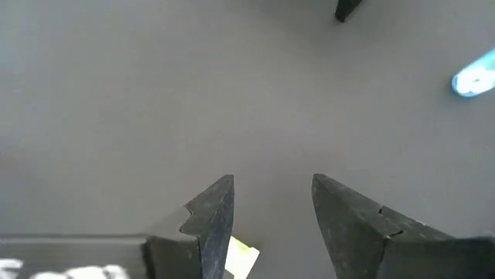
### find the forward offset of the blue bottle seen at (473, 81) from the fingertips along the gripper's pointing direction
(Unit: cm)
Around 8.8 cm

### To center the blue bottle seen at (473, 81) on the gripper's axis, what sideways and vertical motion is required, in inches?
Right: 6.0 in, up: 1.3 in

